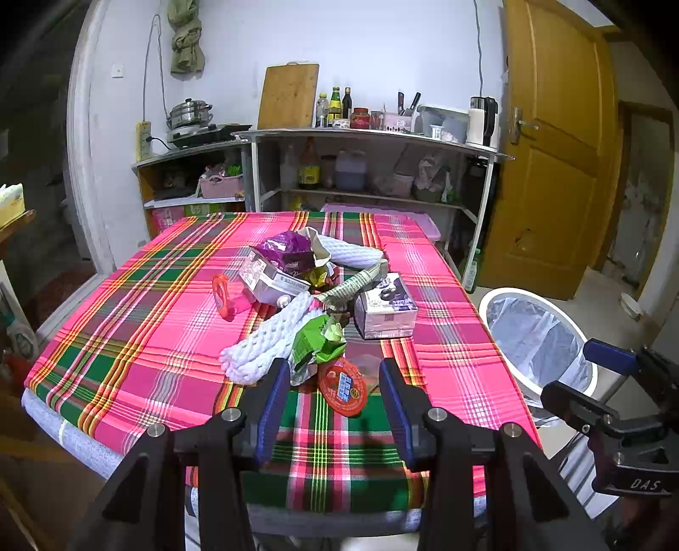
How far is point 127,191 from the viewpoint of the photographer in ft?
3.174

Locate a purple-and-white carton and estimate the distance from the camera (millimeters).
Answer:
(384, 312), 236 millimeters

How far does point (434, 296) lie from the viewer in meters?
0.324

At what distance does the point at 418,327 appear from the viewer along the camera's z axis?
10.71 inches

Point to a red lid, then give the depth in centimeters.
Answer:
(342, 388), 18.0 centimeters

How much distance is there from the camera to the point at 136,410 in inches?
6.41

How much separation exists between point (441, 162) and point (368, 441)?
1.320m

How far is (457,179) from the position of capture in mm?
1241

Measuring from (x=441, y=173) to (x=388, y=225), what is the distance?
0.903 meters

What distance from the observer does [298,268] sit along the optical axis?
0.877 feet

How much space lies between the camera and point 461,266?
1249mm

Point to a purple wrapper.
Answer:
[289,250]

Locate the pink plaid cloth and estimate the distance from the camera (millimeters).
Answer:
(140, 322), 258 millimeters

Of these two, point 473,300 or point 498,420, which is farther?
point 473,300

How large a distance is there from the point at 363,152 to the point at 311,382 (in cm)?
128.6

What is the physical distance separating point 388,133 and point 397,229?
598 mm

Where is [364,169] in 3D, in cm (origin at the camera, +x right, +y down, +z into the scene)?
(14.2, -65.1, 121.7)

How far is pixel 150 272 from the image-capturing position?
355mm

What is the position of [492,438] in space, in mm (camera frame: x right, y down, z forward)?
(52, 47, 66)

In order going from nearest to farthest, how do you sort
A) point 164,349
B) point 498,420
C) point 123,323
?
point 498,420
point 164,349
point 123,323

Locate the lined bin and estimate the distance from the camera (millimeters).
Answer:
(537, 339), 385 millimeters

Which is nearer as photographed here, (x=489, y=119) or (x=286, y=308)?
(x=286, y=308)

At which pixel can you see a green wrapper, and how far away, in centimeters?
(318,343), 18.4 centimeters
